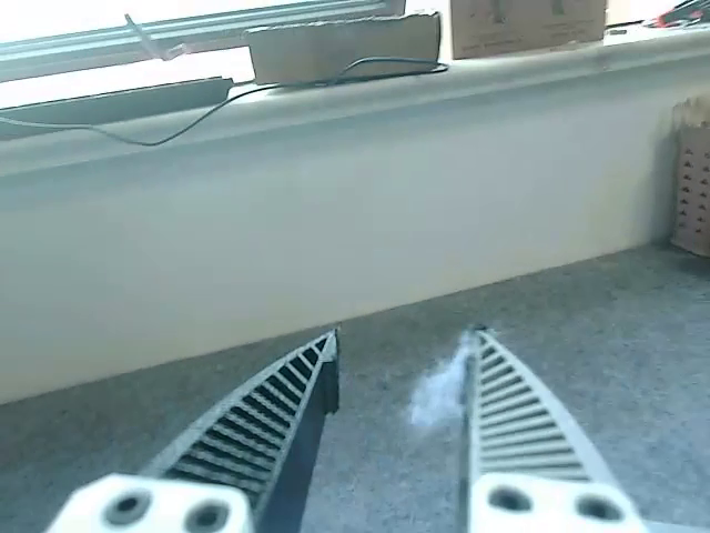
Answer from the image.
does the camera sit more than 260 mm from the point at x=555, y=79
Yep.

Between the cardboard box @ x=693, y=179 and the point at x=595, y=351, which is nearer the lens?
The point at x=595, y=351.

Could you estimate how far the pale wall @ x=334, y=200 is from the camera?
516 mm.

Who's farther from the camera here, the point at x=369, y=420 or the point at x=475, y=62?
The point at x=475, y=62.

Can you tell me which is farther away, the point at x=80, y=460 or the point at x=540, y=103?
The point at x=540, y=103.

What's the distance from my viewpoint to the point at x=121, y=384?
513 mm.

